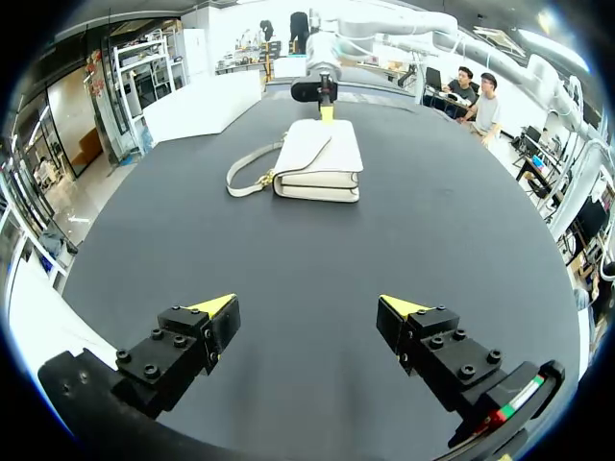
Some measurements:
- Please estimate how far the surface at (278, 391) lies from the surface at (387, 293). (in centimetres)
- The distance from the surface at (278, 391) to the surface at (387, 293) is 16.9cm.
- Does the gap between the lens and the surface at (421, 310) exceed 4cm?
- yes
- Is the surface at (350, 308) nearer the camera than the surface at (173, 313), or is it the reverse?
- Of the two, the surface at (350, 308) and the surface at (173, 313), the one nearest the camera is the surface at (173, 313).
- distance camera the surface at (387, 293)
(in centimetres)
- The camera is separated from the surface at (387, 293) by 22.6cm.
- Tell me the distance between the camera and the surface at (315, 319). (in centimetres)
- The distance between the lens and the surface at (315, 319) is 20.9cm.
